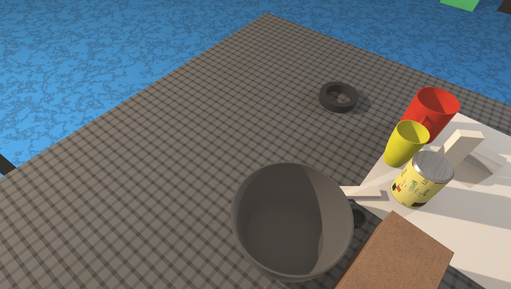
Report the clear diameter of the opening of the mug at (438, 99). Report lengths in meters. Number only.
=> 0.090
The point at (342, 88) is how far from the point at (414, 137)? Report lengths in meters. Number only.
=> 0.256
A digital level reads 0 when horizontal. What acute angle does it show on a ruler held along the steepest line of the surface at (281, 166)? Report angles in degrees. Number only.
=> 88
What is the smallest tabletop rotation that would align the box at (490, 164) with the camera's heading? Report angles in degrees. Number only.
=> 48
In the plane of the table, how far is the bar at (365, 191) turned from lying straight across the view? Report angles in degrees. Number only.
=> 1
